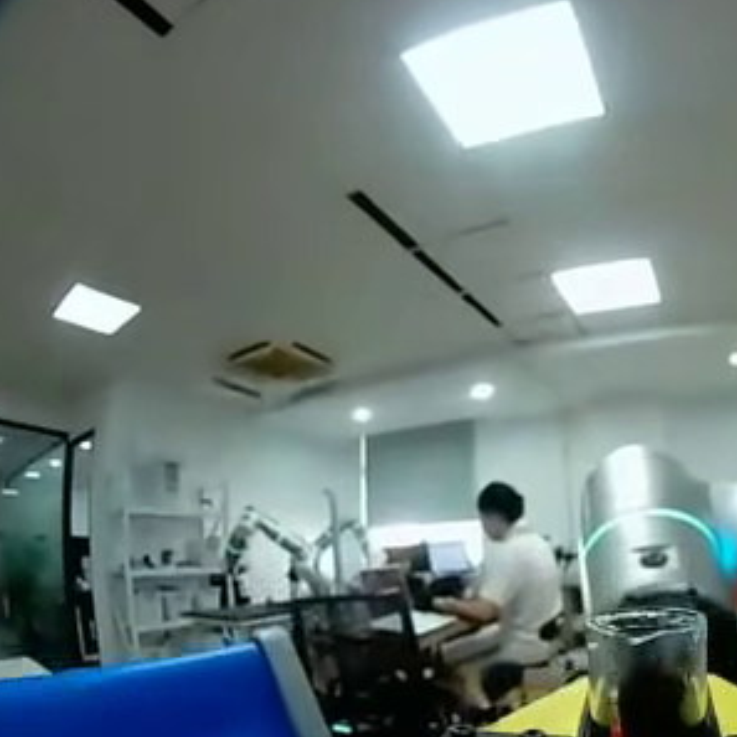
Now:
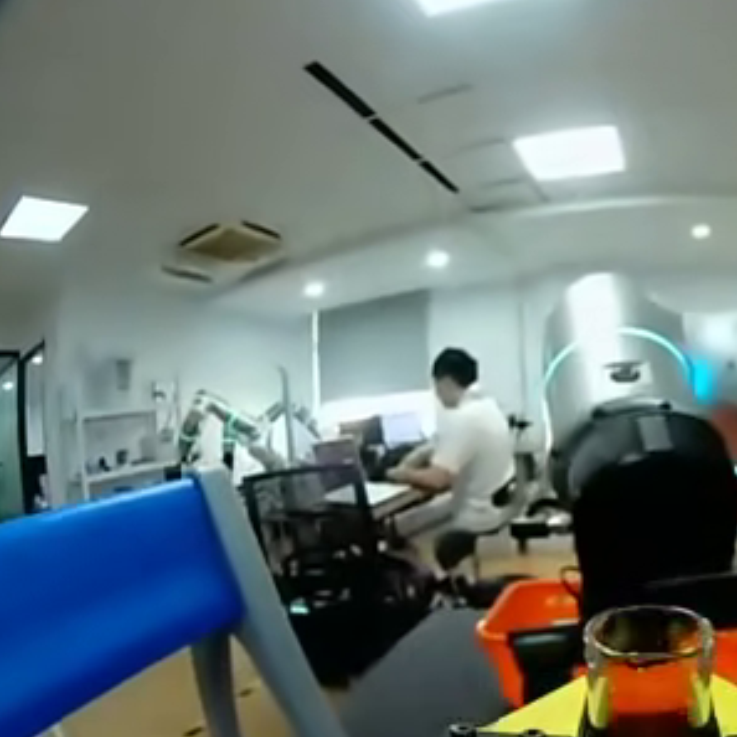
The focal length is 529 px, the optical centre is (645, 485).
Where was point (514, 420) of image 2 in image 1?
[561, 552]
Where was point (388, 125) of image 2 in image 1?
[430, 257]
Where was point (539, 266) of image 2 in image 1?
[582, 399]
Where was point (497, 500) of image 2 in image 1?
[544, 633]
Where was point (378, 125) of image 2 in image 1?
[421, 256]
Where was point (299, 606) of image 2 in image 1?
[342, 726]
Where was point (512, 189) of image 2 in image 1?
[553, 323]
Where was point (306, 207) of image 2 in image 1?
[353, 333]
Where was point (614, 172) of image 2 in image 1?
[650, 304]
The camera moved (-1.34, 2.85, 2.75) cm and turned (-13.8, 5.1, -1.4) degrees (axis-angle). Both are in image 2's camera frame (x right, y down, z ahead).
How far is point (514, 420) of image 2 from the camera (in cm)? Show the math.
Match in image 1: (561, 552)
Lens distortion: small
Without the rotation = (561, 552) rotated by (13.8, -5.1, 1.4) degrees = (512, 421)
Shift in x = 512 - 514 = -2 px, too small to triangulate
Estimated depth ≈ 469.3 cm
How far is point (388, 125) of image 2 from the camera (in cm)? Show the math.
Match in image 1: (430, 257)
Lens distortion: too large to triangulate
Estimated depth ≈ 201.3 cm
